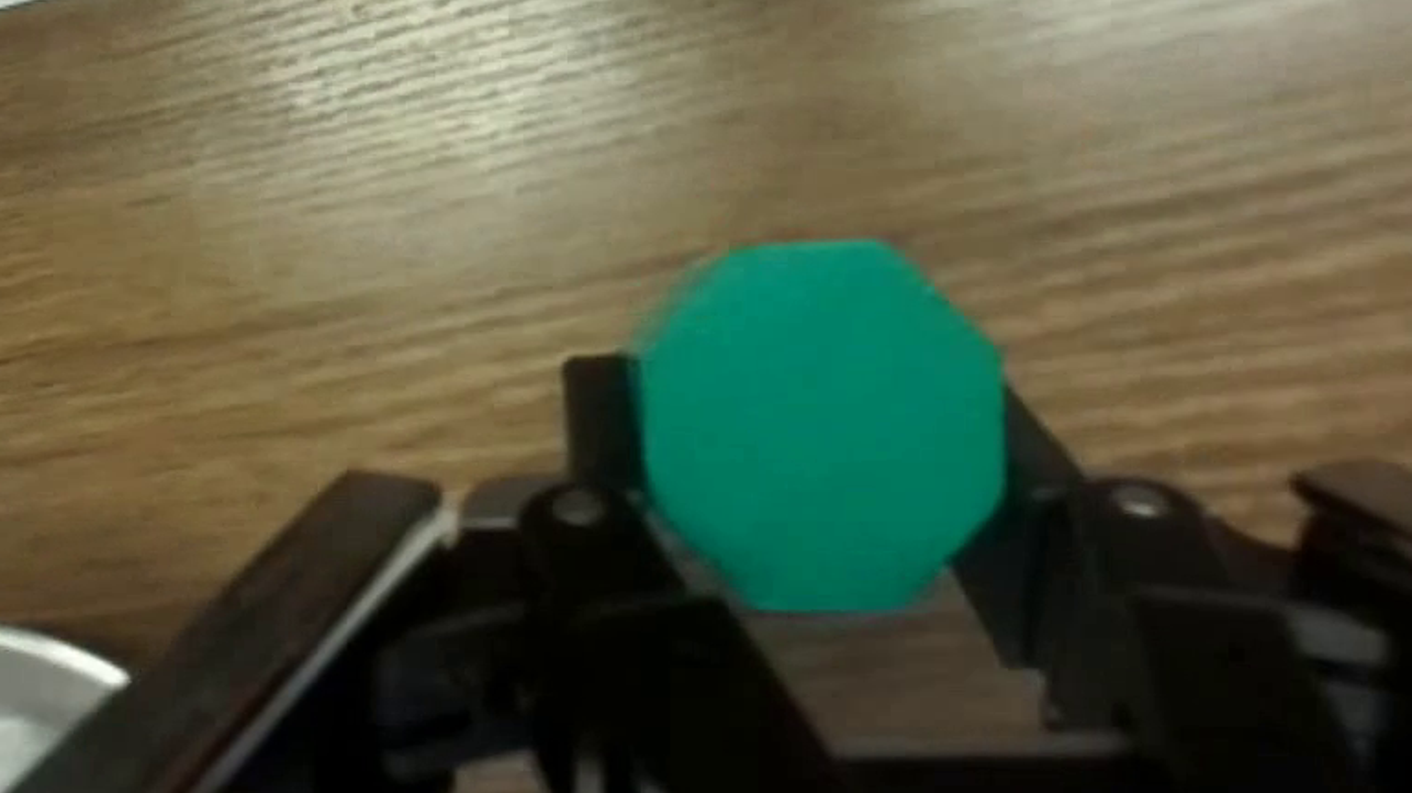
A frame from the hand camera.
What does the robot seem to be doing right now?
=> Gripping and moving an object
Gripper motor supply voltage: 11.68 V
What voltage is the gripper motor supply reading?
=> The gripper motor supply is reading 11.68 V.
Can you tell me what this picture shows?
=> A black robotic gripper holds a green octagonal object above a wood-grain surface, with part of a pale round-edged item visible in the lower left corner.
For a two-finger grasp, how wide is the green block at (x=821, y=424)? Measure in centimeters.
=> 3.7 cm
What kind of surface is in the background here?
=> A brown wood-grain surface
